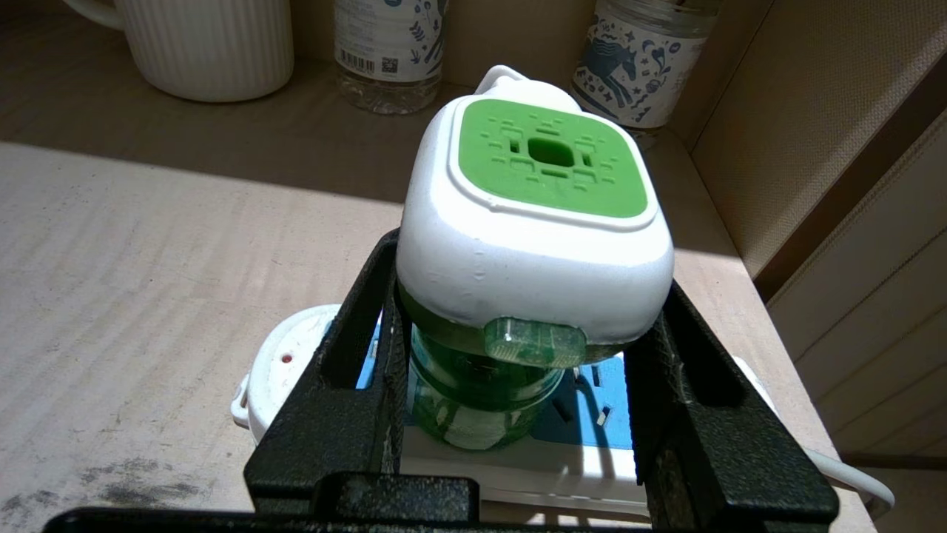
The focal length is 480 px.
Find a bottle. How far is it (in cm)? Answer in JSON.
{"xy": [389, 30], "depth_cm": 25.9}
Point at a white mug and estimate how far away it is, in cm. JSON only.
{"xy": [211, 45], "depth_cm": 25.6}
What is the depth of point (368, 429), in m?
0.068
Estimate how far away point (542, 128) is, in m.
0.088
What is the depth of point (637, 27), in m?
0.260
